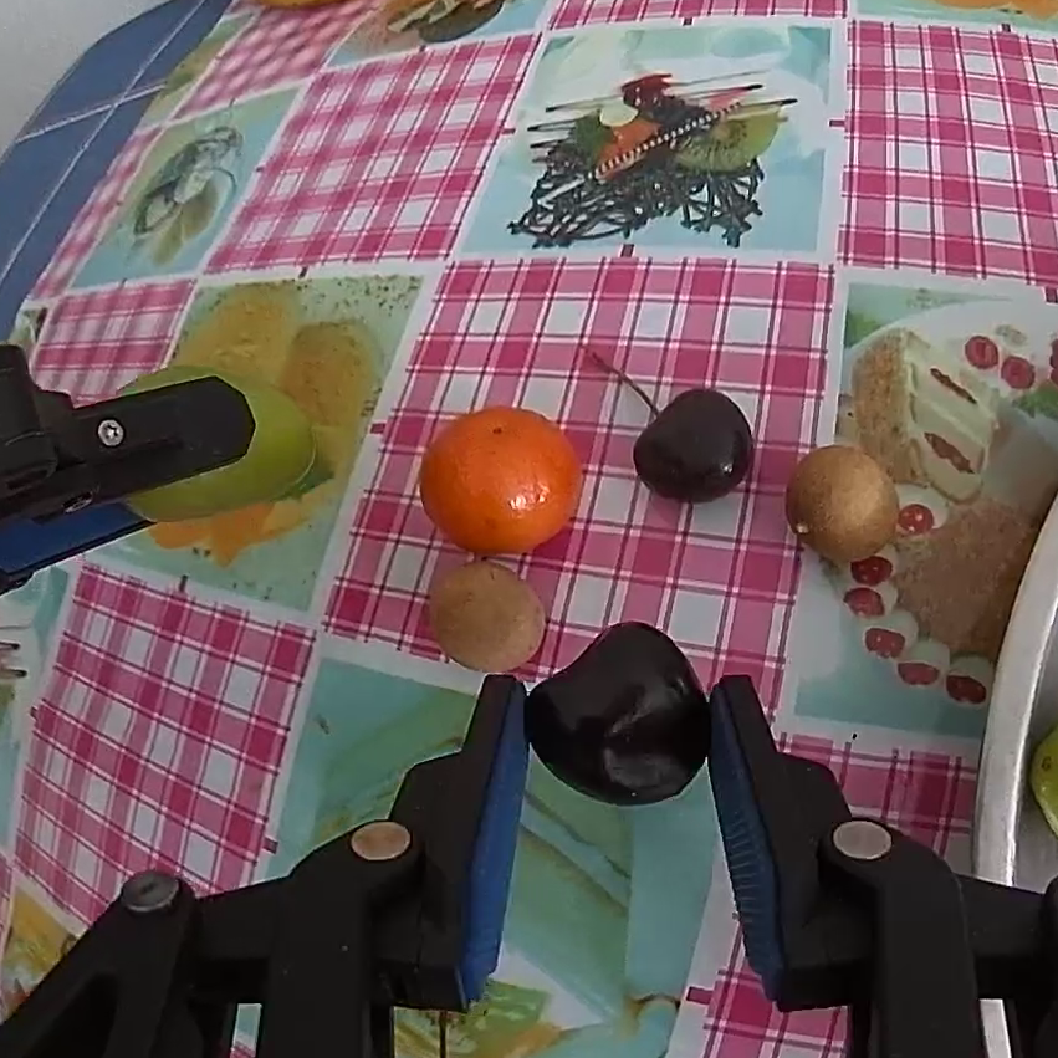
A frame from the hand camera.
- Is the width of the tangerine seen at column 499, row 475 above 1.7 centimeters? Answer yes or no.
- yes
- Find the distance between the tangerine seen at column 499, row 475 and the camera. Measure in centimeters. Roughly is fine. Use a full sentence.
- The estimated depth of the tangerine seen at column 499, row 475 from the camera is 17 centimeters.
